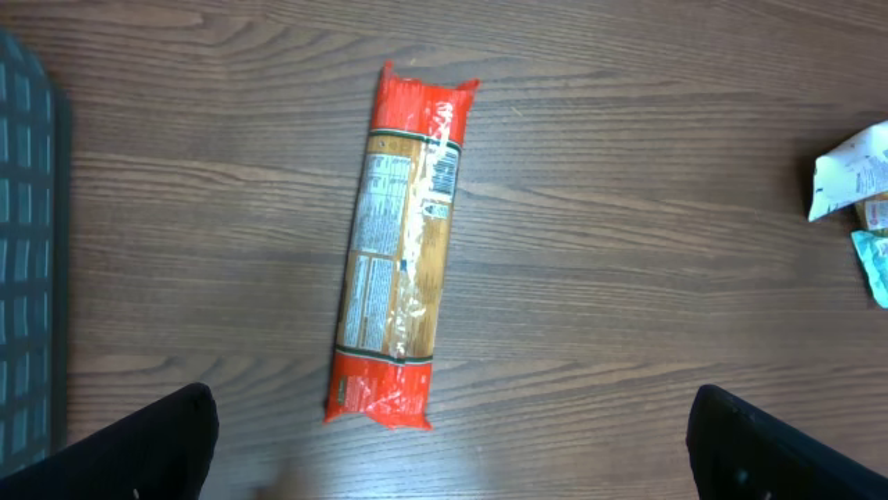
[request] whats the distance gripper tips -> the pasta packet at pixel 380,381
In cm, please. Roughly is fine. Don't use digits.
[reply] twenty-eight centimetres
